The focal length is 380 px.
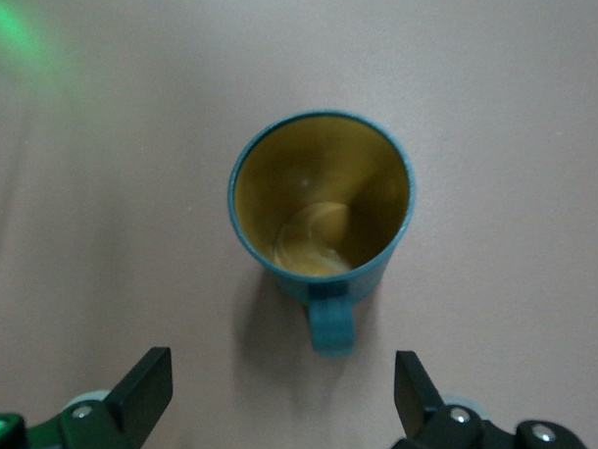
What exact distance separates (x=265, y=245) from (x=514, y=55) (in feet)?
0.829

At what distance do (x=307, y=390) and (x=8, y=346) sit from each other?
0.198m

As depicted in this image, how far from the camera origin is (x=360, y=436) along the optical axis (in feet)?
0.689

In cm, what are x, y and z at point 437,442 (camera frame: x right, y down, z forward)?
(3.3, 5.2, 8.8)

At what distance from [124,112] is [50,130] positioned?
2.46 inches

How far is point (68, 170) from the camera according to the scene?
0.984 feet

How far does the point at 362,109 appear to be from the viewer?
294 mm

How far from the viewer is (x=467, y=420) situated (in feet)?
0.328

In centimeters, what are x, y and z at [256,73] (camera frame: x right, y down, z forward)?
(-3.5, -12.6, 31.8)

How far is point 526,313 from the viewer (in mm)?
225

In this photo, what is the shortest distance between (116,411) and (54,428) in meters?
0.015

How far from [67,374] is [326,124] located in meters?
0.222

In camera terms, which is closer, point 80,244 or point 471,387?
point 471,387

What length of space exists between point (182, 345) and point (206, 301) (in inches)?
1.20

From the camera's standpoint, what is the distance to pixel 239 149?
0.955ft

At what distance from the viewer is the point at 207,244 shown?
264 mm

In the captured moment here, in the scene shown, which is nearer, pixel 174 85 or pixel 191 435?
pixel 191 435

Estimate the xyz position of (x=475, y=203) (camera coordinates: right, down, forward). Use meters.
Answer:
(0.121, -0.014, 0.255)

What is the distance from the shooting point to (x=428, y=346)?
22.4 centimetres

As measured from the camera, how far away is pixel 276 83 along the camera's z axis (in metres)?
0.312

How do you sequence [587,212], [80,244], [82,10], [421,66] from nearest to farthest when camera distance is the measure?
[587,212] → [80,244] → [421,66] → [82,10]

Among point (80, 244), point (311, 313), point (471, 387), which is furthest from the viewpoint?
point (80, 244)

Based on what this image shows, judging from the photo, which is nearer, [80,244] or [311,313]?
[311,313]
